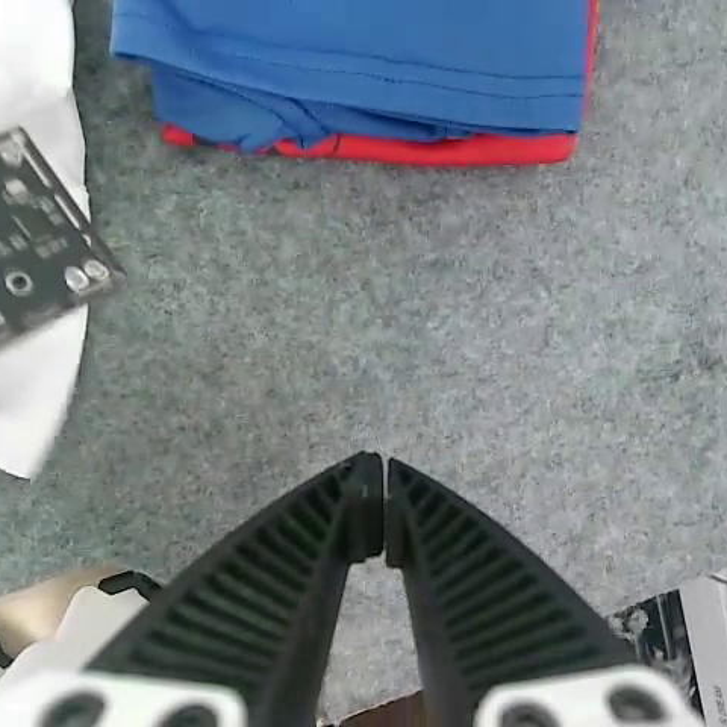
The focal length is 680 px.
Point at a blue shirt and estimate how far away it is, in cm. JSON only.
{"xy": [358, 47], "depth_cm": 22.2}
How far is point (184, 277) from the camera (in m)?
0.249
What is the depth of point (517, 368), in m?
0.289
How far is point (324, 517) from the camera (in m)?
0.113
